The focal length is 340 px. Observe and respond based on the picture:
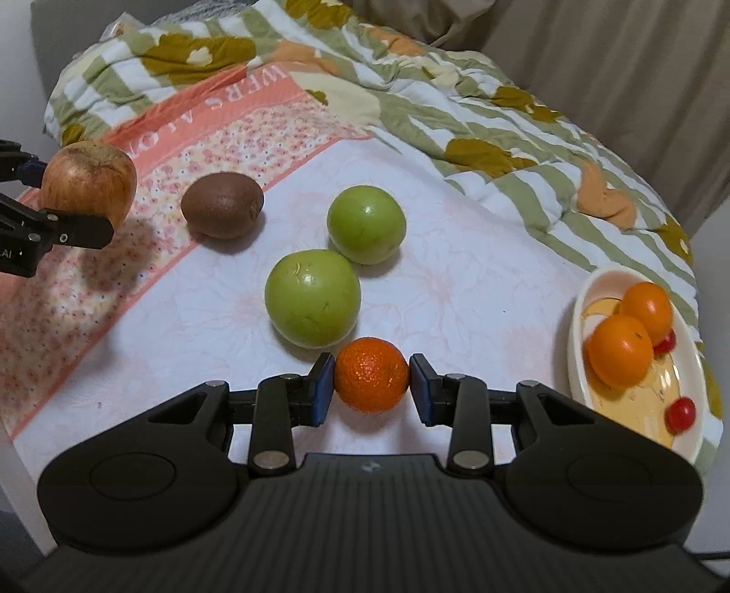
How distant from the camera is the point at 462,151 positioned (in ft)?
2.14

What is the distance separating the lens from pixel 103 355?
170 mm

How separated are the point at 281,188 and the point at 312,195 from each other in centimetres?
2.8

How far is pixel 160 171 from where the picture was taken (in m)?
0.26

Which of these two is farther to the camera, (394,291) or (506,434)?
(394,291)

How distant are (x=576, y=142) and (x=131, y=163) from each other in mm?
1078

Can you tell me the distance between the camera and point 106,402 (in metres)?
0.15

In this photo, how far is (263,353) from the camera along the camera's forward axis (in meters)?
0.20

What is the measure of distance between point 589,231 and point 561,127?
433 mm

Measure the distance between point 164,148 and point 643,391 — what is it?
0.51m

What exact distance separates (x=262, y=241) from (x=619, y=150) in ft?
4.58

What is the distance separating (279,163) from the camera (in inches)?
11.46

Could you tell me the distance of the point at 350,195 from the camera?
22.2 cm

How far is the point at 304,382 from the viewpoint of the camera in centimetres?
10.8

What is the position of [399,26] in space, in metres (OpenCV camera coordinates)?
(0.120, -1.008, 1.068)

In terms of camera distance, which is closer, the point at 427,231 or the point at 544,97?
the point at 427,231

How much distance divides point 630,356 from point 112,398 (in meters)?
0.35

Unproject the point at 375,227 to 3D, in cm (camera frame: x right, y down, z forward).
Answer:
(0.4, -3.4, 21.4)

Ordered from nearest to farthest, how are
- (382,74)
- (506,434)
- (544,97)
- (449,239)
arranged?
(506,434) < (449,239) < (382,74) < (544,97)

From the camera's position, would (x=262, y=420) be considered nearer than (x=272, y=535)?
No

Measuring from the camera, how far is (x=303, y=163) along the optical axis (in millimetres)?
296

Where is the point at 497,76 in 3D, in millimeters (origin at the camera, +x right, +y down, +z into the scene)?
(444, -705, 962)

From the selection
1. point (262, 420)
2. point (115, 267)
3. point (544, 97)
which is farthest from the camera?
point (544, 97)
